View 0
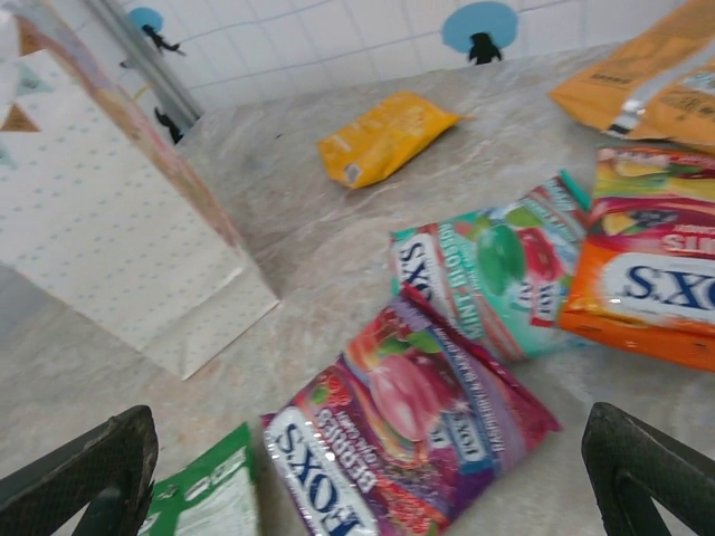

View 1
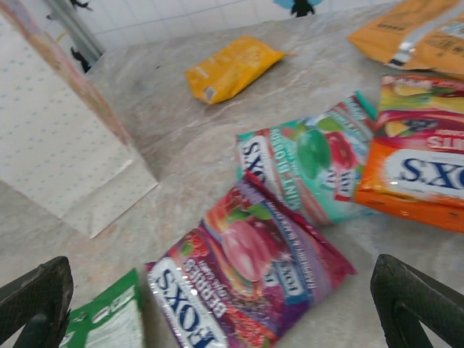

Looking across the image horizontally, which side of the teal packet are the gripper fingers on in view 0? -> left
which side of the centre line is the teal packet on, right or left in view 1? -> right
